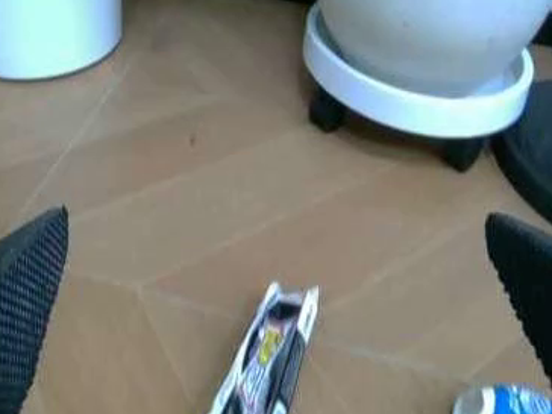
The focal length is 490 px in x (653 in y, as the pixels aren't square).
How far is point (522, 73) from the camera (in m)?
0.78
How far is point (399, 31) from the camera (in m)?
0.70
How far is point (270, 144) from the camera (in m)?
0.83
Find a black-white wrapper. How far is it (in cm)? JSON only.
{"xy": [261, 381], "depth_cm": 51.8}
